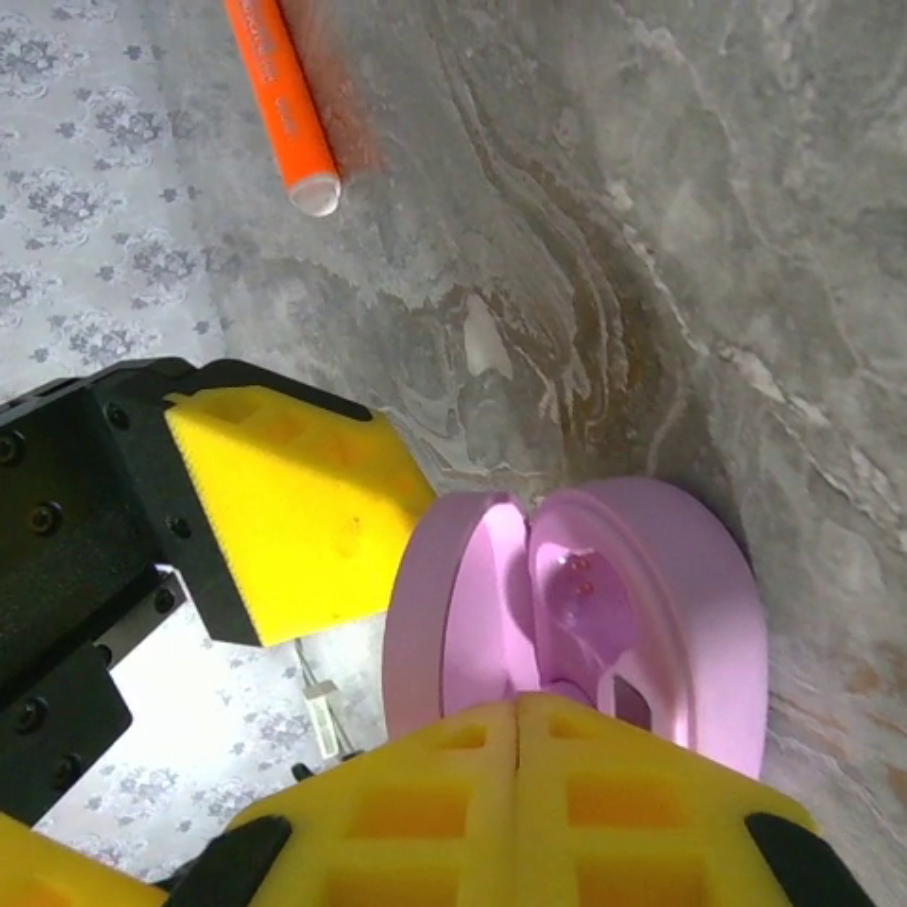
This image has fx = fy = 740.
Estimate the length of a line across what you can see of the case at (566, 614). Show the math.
Real size ≈ 4.9 cm
Endpoints: (392, 596), (766, 635)
Size in the image = sqrt((766 - 392)^2 + (635 - 596)^2) = 376 px
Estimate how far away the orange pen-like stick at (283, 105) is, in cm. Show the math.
Real size ≈ 1.6 cm
Endpoints: (260, 113), (311, 96)
Size in the image = sqrt((311 - 260)^2 + (113 - 96)^2) = 54 px
Depth = focal length * real size / size in the image = 740 * 1.6 / 54 = 21.9 cm
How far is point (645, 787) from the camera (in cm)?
7.1
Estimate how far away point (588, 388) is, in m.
0.122
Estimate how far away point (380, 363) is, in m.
0.226
